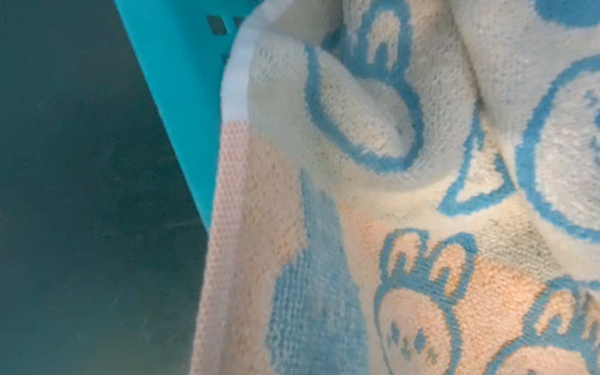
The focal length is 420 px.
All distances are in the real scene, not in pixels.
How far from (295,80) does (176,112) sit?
31 mm

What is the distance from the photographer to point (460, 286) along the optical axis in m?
0.158

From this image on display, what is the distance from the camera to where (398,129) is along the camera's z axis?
5.12 inches

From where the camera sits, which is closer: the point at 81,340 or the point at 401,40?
the point at 401,40

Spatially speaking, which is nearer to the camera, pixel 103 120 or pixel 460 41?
pixel 460 41

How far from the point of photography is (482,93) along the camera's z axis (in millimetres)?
124

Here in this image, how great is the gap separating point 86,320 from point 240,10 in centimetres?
20.7

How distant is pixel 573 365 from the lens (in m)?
0.158

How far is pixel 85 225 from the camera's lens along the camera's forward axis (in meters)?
0.234

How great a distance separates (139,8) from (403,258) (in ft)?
0.372

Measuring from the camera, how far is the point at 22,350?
26.4 centimetres

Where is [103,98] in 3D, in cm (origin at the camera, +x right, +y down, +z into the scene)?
(-10.5, -4.5, 21.5)

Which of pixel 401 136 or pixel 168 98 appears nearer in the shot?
pixel 168 98

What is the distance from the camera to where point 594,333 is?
154 mm

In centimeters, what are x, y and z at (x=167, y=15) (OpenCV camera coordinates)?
(-3.2, -3.9, 9.9)

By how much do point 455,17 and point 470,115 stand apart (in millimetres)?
27

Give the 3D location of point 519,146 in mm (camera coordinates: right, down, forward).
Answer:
(61, -11, 125)

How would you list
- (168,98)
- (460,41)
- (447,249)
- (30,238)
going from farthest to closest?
(30,238)
(447,249)
(460,41)
(168,98)

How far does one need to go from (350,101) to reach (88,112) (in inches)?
6.34

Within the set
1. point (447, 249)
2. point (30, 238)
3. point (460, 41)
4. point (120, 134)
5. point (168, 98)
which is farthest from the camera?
point (30, 238)

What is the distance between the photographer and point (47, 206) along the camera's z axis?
236 millimetres

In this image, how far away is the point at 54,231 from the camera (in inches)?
9.40
